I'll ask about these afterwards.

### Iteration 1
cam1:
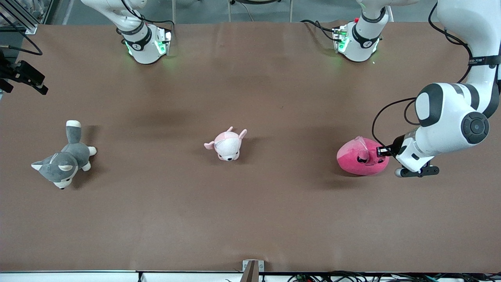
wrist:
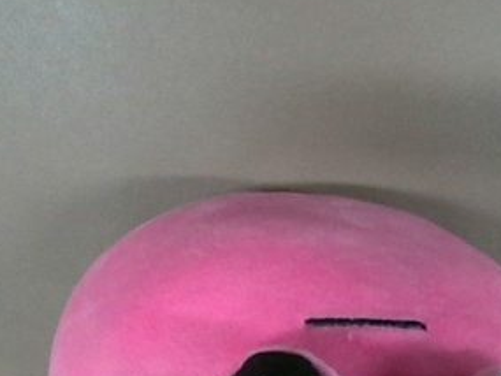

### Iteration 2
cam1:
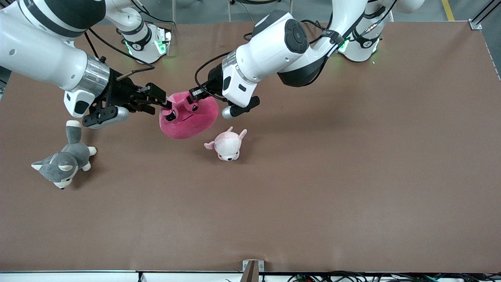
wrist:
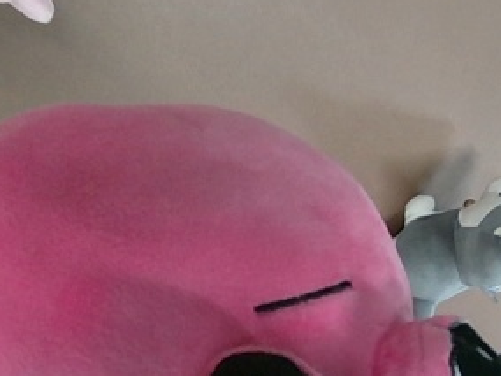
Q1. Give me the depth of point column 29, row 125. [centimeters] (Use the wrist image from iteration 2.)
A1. The z-distance from the camera to point column 29, row 125 is 20.9 cm.

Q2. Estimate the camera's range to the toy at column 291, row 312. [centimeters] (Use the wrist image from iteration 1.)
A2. The camera is separated from the toy at column 291, row 312 by 19.0 cm.

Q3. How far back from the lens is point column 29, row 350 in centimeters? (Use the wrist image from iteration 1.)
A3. Looking through the camera, point column 29, row 350 is about 32.1 cm away.

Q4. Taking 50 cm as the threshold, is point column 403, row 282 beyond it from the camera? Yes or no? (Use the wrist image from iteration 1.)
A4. No

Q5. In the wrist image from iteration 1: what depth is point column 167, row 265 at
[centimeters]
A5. The estimated depth of point column 167, row 265 from the camera is 20.4 cm.

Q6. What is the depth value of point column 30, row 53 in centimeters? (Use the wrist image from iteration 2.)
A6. Seen from the camera, point column 30, row 53 lies at a depth of 49.4 cm.

